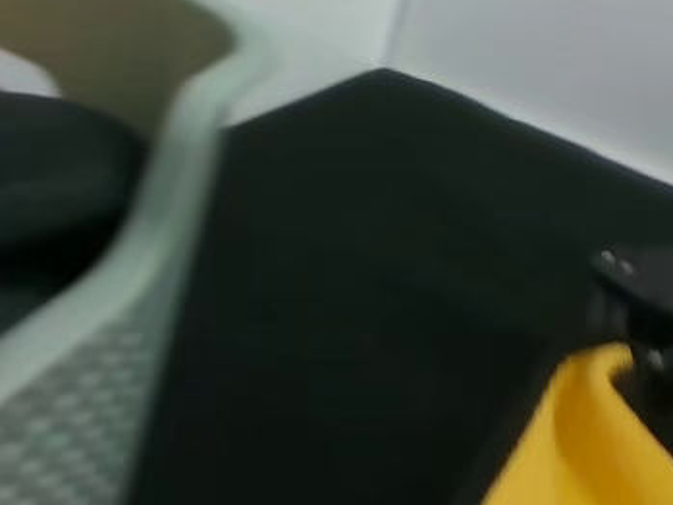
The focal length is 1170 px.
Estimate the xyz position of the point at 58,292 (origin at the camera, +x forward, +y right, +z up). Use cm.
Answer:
(22.0, -5.2, -0.7)

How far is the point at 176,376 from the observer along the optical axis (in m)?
0.476

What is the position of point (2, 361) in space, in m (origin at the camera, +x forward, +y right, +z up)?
(0.190, -0.054, -0.018)

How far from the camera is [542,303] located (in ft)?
2.081

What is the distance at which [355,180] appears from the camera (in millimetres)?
708

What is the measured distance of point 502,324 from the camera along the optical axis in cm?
59.9

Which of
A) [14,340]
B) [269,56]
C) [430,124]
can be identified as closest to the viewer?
[14,340]

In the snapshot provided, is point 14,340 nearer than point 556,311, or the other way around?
point 14,340

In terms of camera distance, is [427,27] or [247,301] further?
[427,27]

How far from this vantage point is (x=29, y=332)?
19.7 cm

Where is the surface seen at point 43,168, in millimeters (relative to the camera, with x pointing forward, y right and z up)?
(228, -58, 16)

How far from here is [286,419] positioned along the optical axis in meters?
0.476

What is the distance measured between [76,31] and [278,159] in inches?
15.12

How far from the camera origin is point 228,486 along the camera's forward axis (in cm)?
42.9

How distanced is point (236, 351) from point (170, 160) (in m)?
0.275

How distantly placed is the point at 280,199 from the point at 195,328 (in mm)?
161

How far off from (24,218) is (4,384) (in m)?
0.036

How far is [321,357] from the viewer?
52.2cm

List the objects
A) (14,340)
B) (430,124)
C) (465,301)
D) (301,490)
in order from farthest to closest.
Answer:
(430,124), (465,301), (301,490), (14,340)

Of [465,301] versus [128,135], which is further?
[465,301]

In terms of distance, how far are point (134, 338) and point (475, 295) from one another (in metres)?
0.382

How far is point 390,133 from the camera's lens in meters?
0.795
